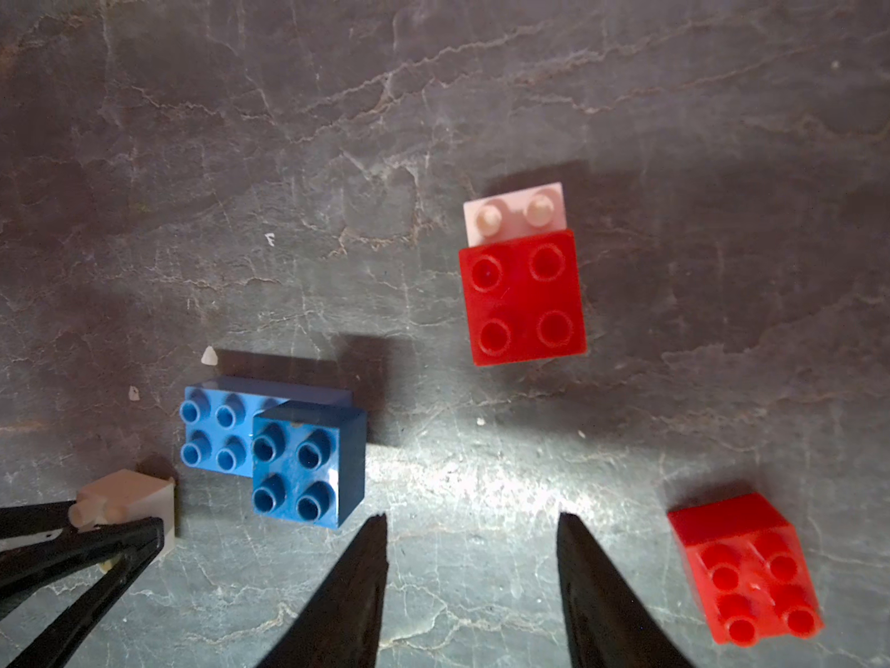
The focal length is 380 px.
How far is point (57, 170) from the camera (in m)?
0.179
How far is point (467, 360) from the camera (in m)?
0.148
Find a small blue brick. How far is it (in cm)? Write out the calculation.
Position in the image: (308, 451)
Edges: (252, 459), (364, 468)
Span in the image = √((364 − 252)² + (468 − 459)²) = 112 px
Actual span ≈ 3.6 cm
Depth = focal length × actual span ÷ span in the image = 380 × 3.6 ÷ 112 = 12.2 cm
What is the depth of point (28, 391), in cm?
19.5
